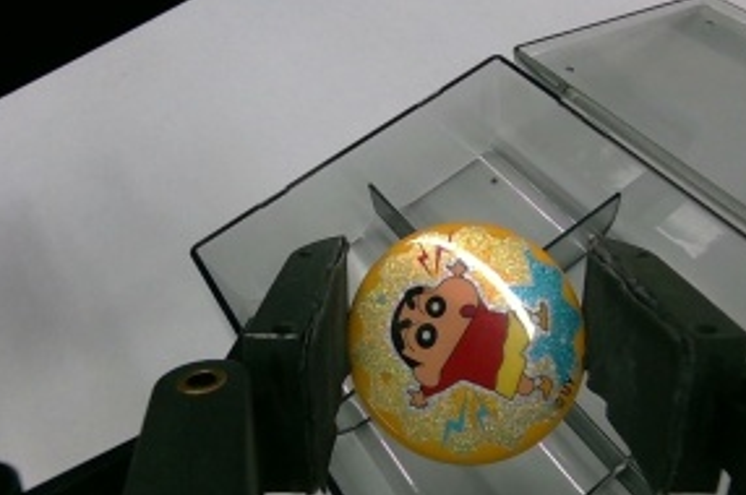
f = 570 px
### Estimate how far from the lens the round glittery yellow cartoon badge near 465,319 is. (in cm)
I'd say 8.6 cm.

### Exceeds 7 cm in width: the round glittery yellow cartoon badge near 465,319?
nope

